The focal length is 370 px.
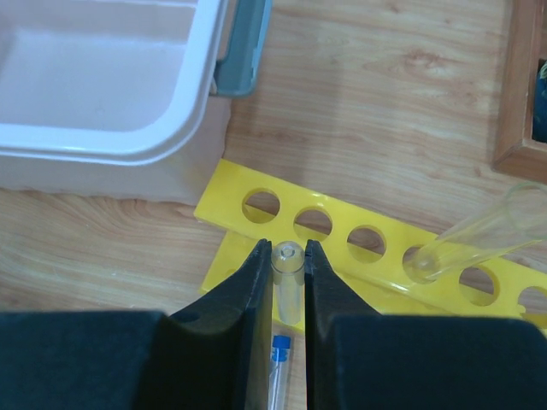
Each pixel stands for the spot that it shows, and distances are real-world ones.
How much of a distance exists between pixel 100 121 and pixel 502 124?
358 mm

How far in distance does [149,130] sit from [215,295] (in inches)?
4.16

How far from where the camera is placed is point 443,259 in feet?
0.556

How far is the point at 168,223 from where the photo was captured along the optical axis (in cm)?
31.0

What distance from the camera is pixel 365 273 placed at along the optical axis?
7.65 inches

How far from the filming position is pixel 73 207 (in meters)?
0.322

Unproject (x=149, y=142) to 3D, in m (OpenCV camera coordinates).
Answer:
(-0.055, -0.028, 0.169)

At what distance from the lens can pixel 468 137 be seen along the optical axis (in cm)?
31.3

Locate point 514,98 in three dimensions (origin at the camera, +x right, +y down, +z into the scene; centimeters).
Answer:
(20.4, -9.0, 29.1)

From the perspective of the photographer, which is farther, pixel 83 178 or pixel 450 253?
pixel 83 178

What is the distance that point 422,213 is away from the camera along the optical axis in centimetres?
29.4

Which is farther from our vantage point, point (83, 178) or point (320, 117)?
point (320, 117)

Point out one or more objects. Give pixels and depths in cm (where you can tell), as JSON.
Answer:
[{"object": "yellow six-hole rack", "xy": [340, 232], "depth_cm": 20.3}, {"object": "blue-capped tube", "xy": [279, 354], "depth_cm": 26.1}, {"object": "clear uncapped tube", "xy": [288, 278]}]

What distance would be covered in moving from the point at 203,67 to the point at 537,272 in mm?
205

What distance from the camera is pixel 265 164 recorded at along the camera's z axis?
1.053ft

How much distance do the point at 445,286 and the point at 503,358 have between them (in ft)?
0.581

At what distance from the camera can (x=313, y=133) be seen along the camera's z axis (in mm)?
327

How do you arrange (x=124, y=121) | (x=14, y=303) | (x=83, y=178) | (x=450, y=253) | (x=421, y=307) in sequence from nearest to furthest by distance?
(x=450, y=253) → (x=421, y=307) → (x=83, y=178) → (x=14, y=303) → (x=124, y=121)
